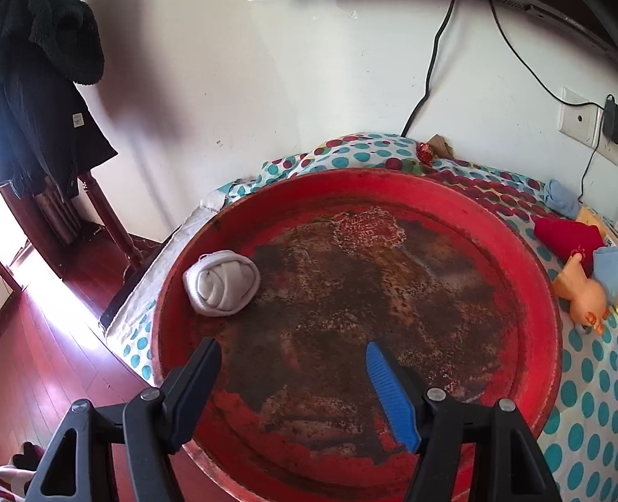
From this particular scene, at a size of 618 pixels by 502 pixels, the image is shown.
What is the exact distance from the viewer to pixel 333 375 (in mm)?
163

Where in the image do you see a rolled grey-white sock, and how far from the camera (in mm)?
(221, 283), 182 mm

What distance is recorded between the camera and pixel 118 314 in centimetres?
40.2

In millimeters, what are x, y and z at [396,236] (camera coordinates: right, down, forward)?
(91, -16, 260)

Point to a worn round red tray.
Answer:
(527, 283)

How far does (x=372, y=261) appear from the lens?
0.778ft

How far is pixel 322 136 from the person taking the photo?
1.632 ft

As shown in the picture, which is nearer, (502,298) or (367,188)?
(502,298)

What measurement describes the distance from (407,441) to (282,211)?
26.5cm

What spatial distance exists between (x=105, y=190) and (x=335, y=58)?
136.7 centimetres

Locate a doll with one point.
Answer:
(582, 292)

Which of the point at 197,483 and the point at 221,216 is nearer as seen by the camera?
the point at 221,216

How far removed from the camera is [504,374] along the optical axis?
5.43 inches

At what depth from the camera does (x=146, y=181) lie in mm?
860

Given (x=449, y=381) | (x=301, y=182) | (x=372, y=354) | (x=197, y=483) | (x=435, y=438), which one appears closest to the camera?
(x=435, y=438)

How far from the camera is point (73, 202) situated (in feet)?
5.113

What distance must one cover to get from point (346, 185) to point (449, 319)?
0.622 feet

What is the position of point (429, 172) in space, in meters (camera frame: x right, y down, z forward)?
(0.182, -0.120, 0.354)

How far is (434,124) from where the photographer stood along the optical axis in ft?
1.260

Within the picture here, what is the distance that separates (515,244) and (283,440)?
251mm
